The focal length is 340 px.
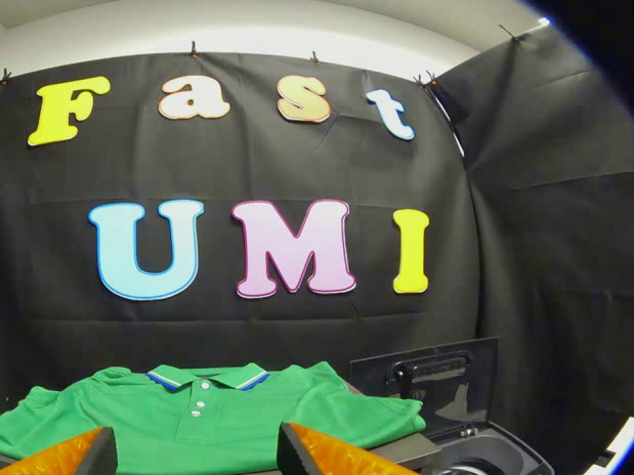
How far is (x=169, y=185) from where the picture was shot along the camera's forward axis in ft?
2.886

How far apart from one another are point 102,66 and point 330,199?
0.962 m

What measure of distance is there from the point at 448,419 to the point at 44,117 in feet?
4.812

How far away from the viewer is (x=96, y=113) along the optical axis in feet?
2.764

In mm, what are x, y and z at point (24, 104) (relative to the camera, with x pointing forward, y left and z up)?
(754, 916, 610)

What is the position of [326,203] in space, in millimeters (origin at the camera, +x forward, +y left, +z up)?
(1043, -33, 121)

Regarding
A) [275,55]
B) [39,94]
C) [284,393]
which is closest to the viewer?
[284,393]

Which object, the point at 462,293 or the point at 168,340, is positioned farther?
the point at 462,293

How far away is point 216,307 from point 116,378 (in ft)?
1.650

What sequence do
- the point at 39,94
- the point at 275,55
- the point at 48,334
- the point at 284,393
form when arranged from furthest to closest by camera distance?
1. the point at 275,55
2. the point at 39,94
3. the point at 48,334
4. the point at 284,393

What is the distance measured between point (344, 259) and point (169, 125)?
2.322 ft

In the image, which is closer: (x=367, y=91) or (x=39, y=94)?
(x=39, y=94)

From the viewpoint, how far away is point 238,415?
28.2 centimetres

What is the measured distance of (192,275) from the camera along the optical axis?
0.850 meters

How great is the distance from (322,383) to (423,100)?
1450 millimetres

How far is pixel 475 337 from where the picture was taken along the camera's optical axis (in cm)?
115.4

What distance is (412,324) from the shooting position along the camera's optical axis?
1056 millimetres

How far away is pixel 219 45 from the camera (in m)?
1.076

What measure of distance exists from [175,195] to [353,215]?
1.785 feet

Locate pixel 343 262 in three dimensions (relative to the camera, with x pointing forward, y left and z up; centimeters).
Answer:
(101.6, -8.2, -8.3)

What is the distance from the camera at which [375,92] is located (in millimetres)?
1264

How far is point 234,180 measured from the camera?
955mm

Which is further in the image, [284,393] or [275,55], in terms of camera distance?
[275,55]
